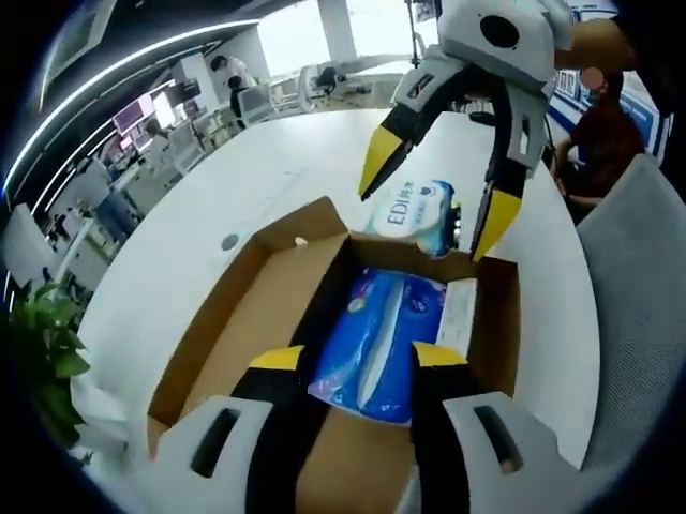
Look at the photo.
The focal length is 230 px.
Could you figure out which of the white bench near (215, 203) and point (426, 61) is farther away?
the white bench near (215, 203)
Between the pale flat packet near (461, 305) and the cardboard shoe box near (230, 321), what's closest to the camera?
the pale flat packet
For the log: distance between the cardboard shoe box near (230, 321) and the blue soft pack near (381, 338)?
19.0 centimetres
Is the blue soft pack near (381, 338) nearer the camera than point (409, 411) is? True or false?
false
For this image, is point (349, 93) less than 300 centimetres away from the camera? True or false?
false
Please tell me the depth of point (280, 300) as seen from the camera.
19.5 centimetres
